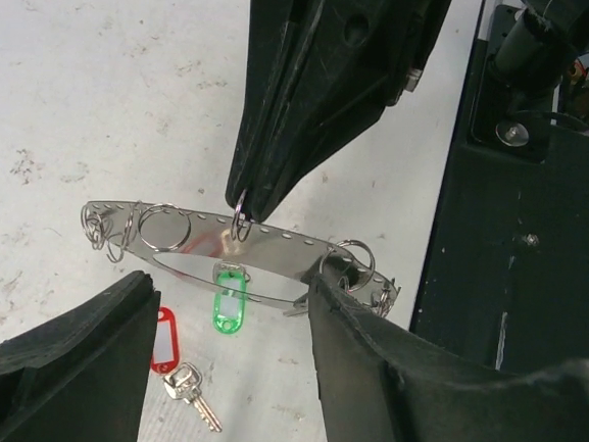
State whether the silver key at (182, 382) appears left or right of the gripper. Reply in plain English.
Pretty sure it's left.

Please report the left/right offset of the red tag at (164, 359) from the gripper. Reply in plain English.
53mm to the left, approximately.

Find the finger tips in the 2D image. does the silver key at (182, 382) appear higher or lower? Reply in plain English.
The silver key at (182, 382) is lower in the 2D image.

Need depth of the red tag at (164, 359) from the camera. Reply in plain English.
I'd estimate 320mm.

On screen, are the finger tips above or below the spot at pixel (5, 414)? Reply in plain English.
The finger tips appear above the spot at pixel (5, 414) in the image.

